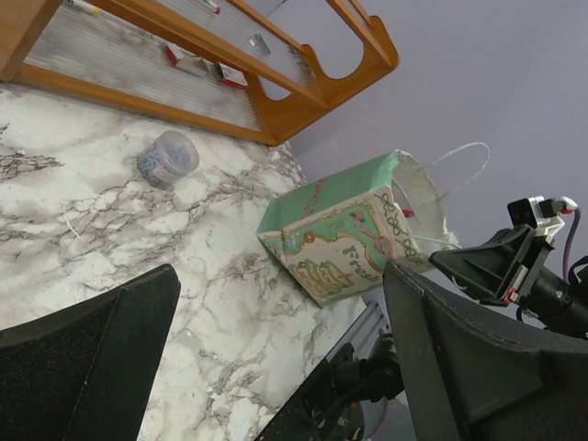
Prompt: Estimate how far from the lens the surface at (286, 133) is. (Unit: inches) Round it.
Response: 29

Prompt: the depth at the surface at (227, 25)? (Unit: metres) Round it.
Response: 0.48

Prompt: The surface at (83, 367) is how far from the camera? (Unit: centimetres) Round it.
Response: 8

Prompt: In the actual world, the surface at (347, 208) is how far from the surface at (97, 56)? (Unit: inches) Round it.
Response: 16

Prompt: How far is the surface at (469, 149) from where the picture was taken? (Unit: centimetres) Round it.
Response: 74

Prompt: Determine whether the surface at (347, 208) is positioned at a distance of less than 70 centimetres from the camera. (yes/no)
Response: Yes.

